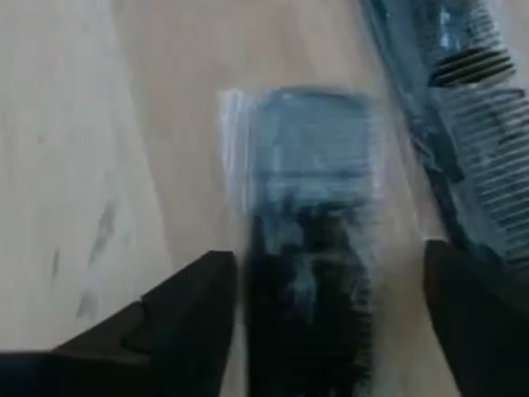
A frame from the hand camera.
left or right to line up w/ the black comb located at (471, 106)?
Right

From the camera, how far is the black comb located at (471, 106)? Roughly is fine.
10 centimeters

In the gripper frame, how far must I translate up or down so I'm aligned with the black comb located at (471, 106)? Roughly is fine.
Up: 4 centimeters

